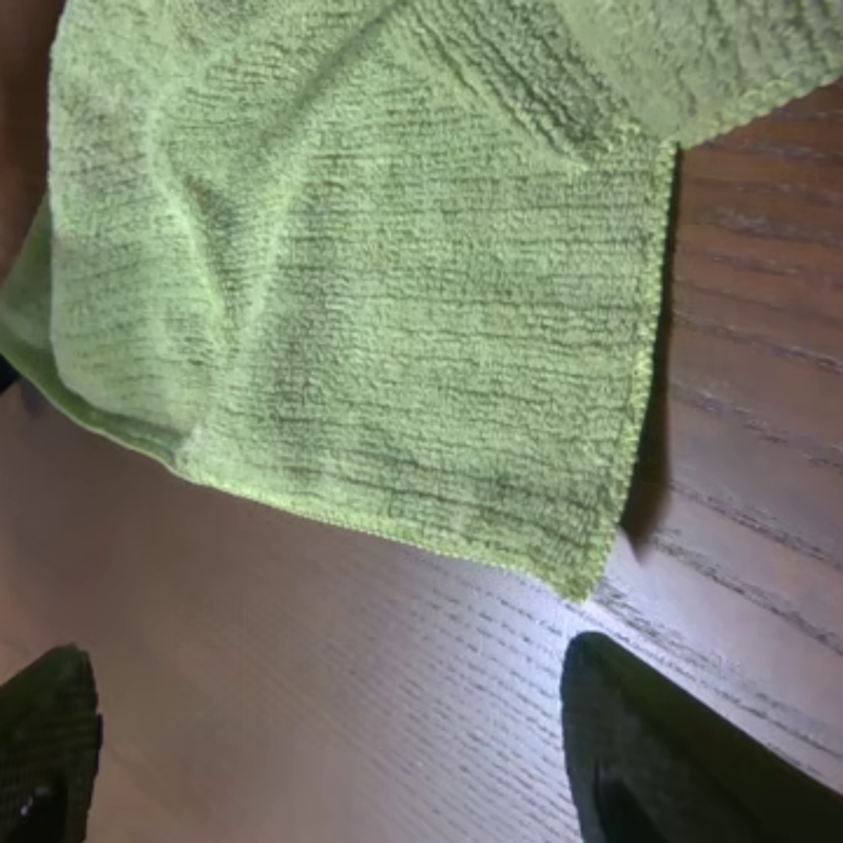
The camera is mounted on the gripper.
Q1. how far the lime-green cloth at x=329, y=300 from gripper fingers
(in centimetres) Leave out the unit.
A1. 15

